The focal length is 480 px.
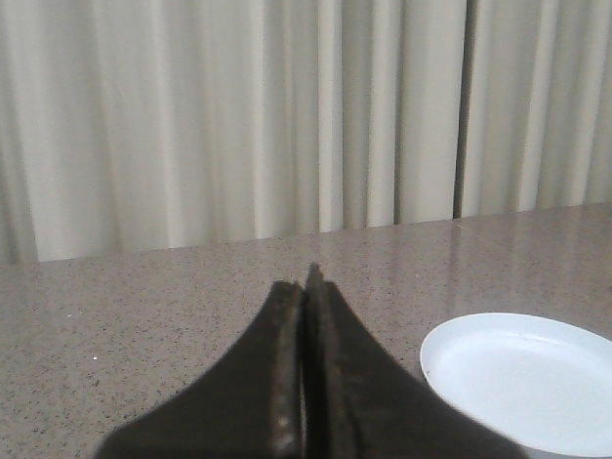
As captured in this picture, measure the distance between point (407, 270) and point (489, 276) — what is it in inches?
4.02

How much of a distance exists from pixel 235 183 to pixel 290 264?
0.173 m

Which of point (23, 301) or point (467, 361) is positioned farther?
point (23, 301)

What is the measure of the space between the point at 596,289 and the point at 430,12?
0.466 metres

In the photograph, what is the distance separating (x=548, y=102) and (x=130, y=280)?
73.2 centimetres

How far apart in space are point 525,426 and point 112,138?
24.36 inches

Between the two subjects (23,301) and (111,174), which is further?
(111,174)

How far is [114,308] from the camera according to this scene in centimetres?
56.2

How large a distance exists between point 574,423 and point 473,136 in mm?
551

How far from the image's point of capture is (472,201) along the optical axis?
0.862 m

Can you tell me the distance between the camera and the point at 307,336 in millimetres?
111

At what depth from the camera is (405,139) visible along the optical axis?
0.813 meters

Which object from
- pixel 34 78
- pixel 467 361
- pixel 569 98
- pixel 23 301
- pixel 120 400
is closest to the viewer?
pixel 120 400

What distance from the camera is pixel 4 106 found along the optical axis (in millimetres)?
646

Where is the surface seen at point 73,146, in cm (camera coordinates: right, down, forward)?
(-32.5, -11.7, 67.0)

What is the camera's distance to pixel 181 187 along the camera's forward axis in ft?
2.361

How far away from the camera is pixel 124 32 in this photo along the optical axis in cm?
64.9

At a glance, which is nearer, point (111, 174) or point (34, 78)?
point (34, 78)

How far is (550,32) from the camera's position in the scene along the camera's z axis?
0.777 m

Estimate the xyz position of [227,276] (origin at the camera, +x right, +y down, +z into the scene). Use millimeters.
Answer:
(-103, 62, 635)

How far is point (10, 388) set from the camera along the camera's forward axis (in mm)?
426

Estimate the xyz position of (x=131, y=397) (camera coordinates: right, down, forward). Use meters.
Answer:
(-0.146, 0.140, 0.409)

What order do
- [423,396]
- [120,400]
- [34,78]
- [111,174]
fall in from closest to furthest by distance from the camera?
[423,396]
[120,400]
[34,78]
[111,174]
